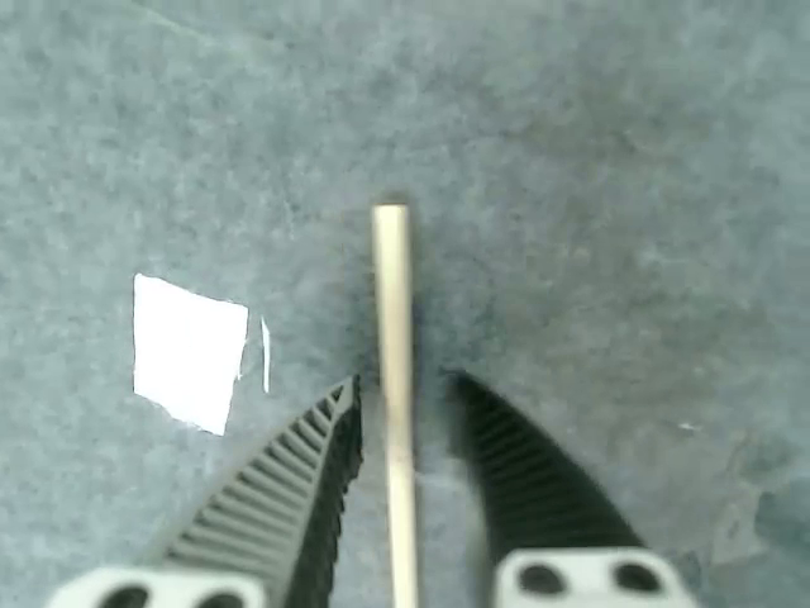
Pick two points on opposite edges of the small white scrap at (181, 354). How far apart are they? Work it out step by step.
True size: about 2.1 cm
Edges: (135, 343), (239, 369)
Size in the image = sqrt((239 - 135)^2 + (369 - 343)^2) = 107 px
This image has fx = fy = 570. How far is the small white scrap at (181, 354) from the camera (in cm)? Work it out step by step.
Depth = focal length * true size / size in the image = 570 * 2.1 / 107 = 11.2 cm
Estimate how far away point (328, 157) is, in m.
0.11
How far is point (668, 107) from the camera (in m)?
0.11
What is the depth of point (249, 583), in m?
0.07
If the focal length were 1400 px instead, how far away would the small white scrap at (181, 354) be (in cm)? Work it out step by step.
Depth = focal length * true size / size in the image = 1400 * 2.1 / 107 = 27.5 cm
